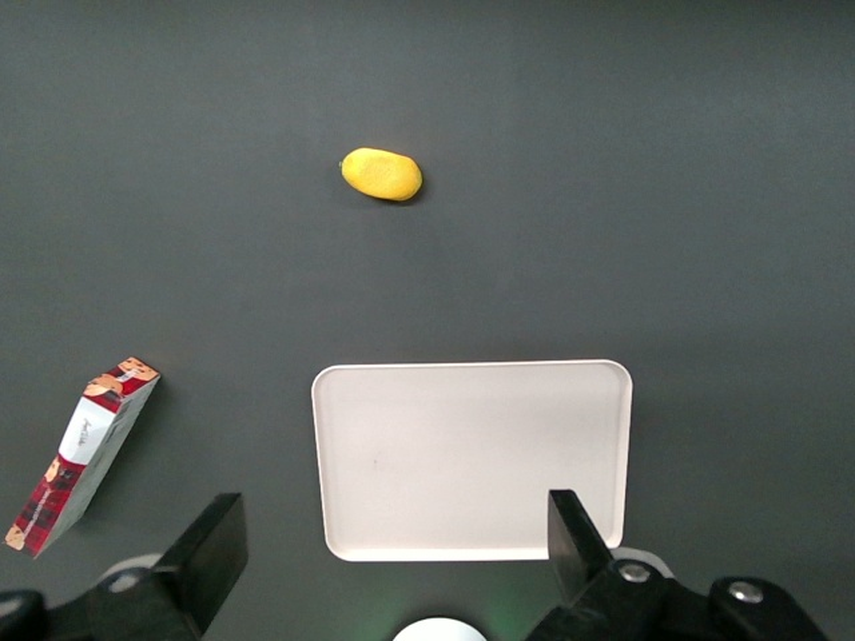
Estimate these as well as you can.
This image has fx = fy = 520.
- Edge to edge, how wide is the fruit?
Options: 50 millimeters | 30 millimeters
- 50 millimeters
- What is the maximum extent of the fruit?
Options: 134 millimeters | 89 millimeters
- 89 millimeters
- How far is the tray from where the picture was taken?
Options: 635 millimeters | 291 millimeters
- 635 millimeters
